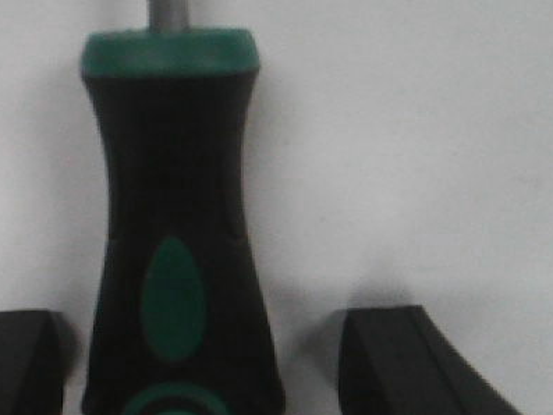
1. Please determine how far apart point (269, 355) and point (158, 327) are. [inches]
In the real scene, point (269, 355) and point (158, 327) are separated by 0.7 inches, point to point.
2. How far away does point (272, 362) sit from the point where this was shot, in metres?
From the lens, point (272, 362) is about 0.103 metres away.
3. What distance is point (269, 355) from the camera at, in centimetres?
From where the picture was taken, point (269, 355) is about 10.2 centimetres away.
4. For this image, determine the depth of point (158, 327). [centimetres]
Point (158, 327) appears at a camera distance of 9.6 centimetres.
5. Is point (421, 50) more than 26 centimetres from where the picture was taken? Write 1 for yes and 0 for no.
0
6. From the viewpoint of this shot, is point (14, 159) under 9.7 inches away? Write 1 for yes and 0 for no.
1
